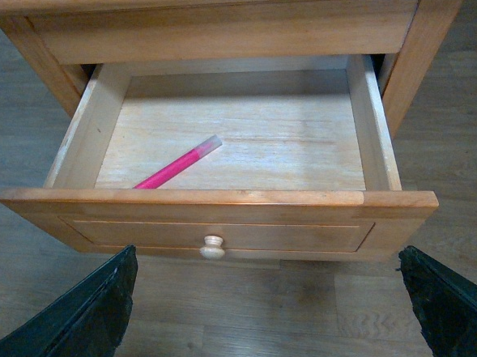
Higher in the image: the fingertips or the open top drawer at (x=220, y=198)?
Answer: the open top drawer at (x=220, y=198)
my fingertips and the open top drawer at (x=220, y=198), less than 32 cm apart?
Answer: yes
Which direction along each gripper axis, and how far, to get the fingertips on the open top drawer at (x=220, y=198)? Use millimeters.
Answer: left by 21, down by 74, forward by 145
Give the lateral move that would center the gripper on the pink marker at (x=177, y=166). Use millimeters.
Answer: left by 82
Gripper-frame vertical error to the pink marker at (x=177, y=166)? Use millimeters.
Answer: down by 115
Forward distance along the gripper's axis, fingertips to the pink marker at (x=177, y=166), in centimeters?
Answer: 28.0
